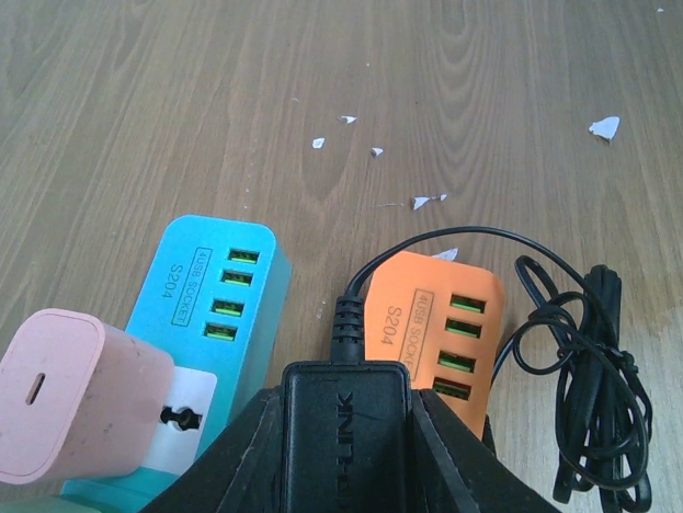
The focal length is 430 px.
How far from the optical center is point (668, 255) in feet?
0.622

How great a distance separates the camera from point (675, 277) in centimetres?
18.5

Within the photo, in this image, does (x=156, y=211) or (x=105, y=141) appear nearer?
(x=156, y=211)

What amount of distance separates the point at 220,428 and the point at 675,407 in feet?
0.562

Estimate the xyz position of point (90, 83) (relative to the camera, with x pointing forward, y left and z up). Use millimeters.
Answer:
(261, 153, 105)

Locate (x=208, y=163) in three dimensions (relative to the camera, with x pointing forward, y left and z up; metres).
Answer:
(0.229, 0.071, 0.049)

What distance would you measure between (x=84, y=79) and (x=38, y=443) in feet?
0.779

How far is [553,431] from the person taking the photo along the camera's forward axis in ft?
0.536

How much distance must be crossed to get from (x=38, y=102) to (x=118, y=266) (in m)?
0.133

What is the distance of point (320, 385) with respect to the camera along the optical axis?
85 mm

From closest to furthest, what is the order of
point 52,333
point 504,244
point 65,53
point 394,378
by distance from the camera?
point 394,378 → point 52,333 → point 504,244 → point 65,53

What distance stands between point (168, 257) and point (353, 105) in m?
0.132

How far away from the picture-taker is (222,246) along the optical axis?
17.3cm

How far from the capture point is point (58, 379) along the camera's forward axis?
4.34 inches

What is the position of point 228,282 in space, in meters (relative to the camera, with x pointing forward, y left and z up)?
(0.169, 0.044, -0.010)

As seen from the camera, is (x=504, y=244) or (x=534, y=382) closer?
(x=534, y=382)

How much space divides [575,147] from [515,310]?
96 mm

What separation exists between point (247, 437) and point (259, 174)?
172mm

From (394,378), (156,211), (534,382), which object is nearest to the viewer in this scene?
(394,378)

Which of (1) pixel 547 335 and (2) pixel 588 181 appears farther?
(2) pixel 588 181

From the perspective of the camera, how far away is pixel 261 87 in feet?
0.822

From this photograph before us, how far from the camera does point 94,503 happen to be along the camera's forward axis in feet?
0.442

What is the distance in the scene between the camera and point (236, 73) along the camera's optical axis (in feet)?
0.840
